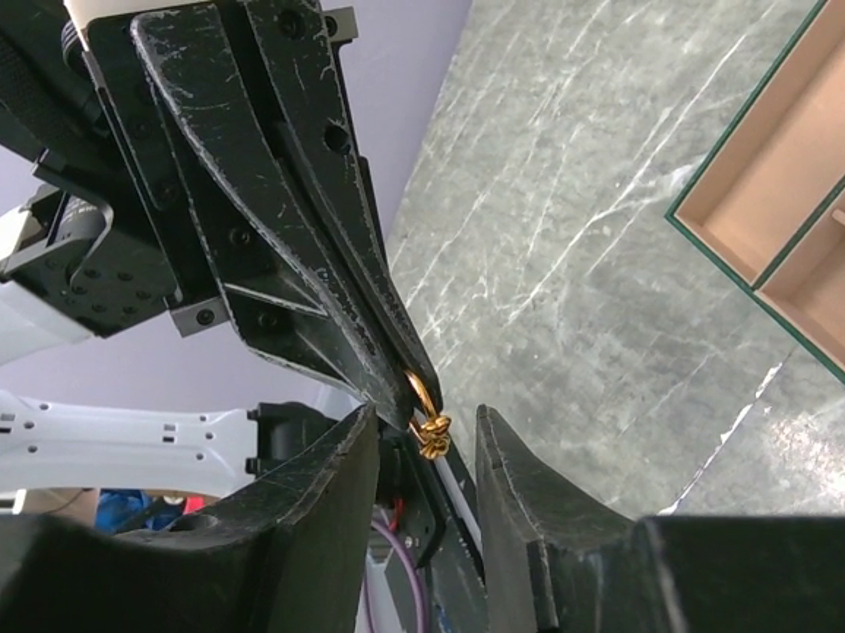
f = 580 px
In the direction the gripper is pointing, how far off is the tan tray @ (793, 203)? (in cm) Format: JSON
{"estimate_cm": 12.9}
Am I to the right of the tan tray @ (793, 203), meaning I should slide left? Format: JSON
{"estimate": false}
